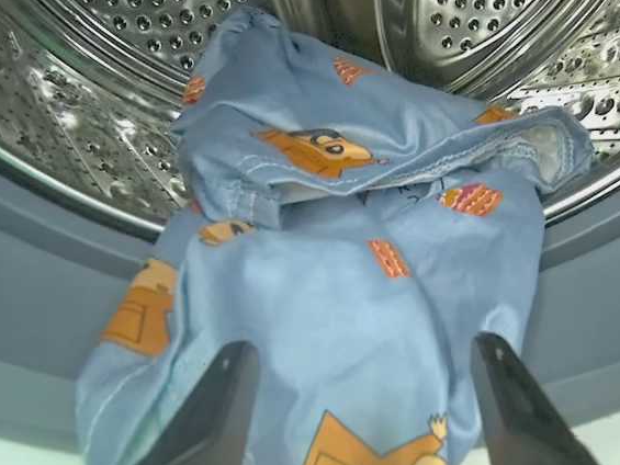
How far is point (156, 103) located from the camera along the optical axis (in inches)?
17.60

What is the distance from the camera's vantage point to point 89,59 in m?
0.43

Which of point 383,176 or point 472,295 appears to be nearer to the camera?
point 472,295

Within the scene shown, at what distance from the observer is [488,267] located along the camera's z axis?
15.9 cm

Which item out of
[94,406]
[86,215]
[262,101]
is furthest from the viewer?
[262,101]

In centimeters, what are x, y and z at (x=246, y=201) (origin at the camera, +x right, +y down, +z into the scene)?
(-2.2, -1.1, 19.4)

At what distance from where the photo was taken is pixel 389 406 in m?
0.13

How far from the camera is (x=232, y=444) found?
0.09 metres

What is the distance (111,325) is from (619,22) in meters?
0.40

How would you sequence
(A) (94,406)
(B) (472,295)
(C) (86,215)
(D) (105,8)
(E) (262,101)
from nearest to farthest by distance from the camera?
(A) (94,406)
(B) (472,295)
(C) (86,215)
(E) (262,101)
(D) (105,8)

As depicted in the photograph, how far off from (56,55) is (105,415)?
1.180 feet

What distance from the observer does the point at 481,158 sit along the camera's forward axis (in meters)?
0.21

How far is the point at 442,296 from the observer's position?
158 millimetres

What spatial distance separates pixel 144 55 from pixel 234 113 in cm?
25.6

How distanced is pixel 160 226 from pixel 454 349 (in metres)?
0.12

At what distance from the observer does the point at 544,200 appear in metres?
0.21

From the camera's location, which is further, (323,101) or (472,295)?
(323,101)

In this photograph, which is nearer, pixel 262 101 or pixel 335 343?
pixel 335 343

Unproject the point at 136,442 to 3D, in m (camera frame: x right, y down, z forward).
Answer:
(-0.038, 0.046, 0.121)

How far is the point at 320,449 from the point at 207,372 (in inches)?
2.07

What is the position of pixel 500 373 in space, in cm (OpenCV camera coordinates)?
(3.0, 2.3, 8.3)

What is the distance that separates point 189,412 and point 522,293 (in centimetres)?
10.5

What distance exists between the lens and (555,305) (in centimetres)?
16.5
